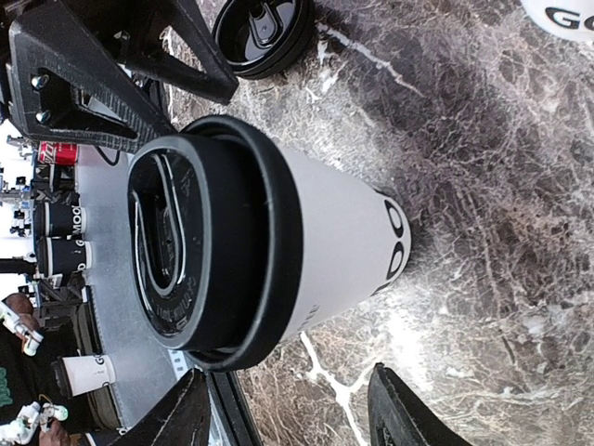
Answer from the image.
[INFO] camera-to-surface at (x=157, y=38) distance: 0.14 metres
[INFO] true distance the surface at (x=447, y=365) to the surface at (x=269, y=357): 0.14 metres
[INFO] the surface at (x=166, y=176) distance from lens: 0.10 metres
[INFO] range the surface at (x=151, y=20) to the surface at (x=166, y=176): 0.10 metres
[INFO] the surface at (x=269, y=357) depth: 0.24 metres
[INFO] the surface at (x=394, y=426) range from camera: 0.07 metres
